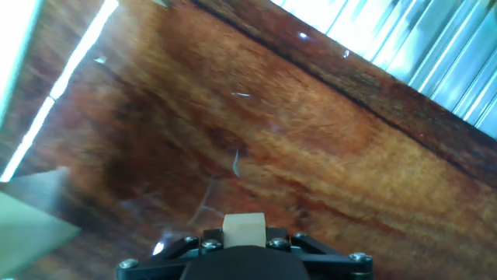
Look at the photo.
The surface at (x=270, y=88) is 0.0 centimetres above the tabletop.
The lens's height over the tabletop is 54.3 centimetres.
